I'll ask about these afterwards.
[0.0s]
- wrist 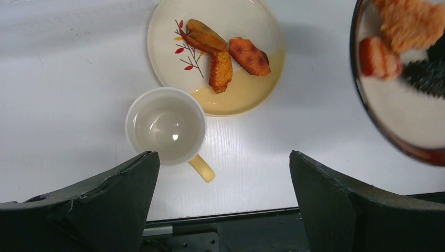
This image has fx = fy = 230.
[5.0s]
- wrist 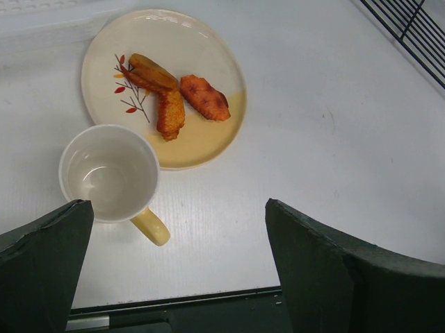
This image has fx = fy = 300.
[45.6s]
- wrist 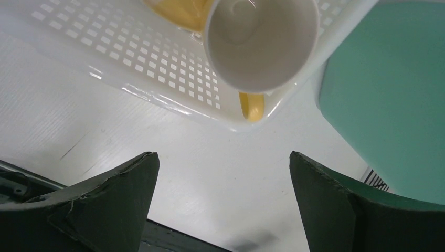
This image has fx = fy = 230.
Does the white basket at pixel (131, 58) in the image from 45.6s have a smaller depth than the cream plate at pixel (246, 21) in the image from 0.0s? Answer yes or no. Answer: Yes.
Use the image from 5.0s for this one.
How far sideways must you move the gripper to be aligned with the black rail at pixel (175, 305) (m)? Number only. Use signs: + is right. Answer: -0.004
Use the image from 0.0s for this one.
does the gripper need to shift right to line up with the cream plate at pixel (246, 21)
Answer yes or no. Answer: Yes.
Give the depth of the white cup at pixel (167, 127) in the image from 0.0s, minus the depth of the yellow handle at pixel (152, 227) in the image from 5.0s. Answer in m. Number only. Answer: 0.069
